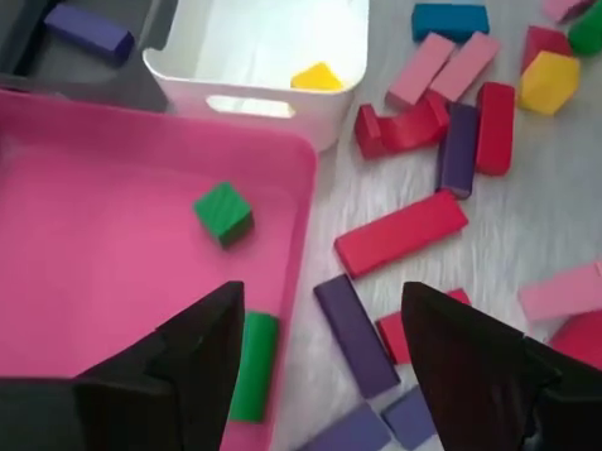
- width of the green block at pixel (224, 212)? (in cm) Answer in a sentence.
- I'd put it at 3 centimeters.
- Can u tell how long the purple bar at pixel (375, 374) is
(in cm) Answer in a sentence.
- I make the purple bar at pixel (375, 374) about 7 centimeters.
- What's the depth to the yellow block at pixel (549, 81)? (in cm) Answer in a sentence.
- The camera is 30 centimeters from the yellow block at pixel (549, 81).
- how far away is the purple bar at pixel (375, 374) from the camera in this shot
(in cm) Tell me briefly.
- 25 centimeters, roughly.
